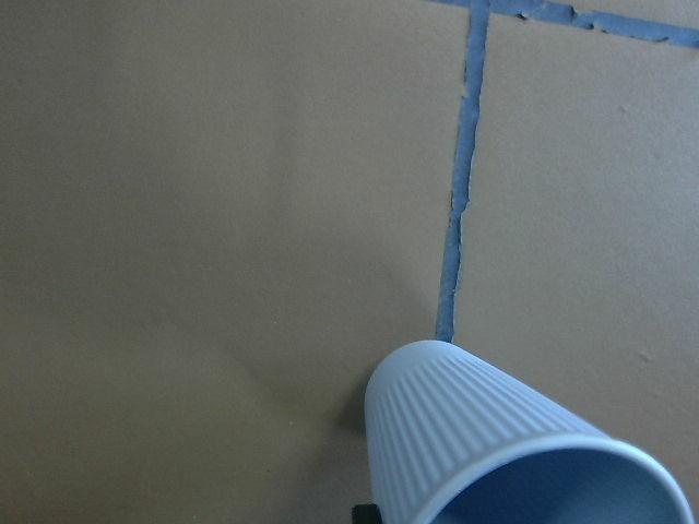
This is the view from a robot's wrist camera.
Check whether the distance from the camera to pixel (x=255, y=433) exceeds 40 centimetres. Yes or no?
No
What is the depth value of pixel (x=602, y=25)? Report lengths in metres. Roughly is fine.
0.25 metres
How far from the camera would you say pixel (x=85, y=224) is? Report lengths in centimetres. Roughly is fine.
22 centimetres
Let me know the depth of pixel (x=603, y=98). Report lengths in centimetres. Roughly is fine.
25 centimetres
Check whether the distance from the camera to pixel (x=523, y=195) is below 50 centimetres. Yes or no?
Yes
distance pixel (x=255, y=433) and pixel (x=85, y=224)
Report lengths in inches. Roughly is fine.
5 inches
